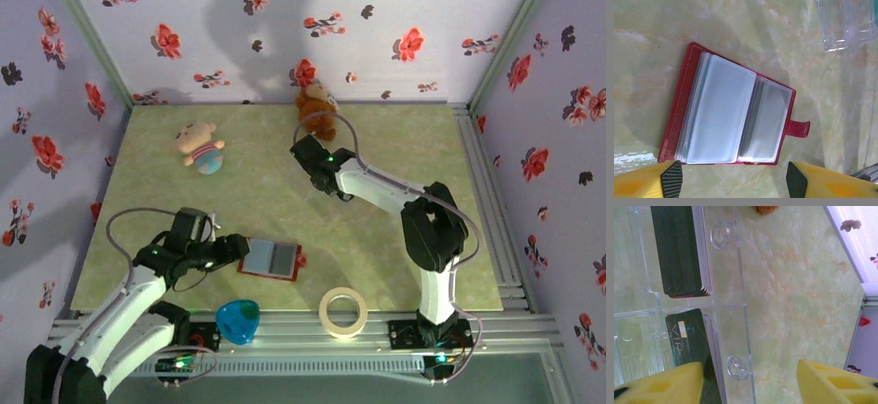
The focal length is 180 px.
> how far forward along the gripper's axis is the card holder at 732,116 relative to the finger tips
0.075 metres
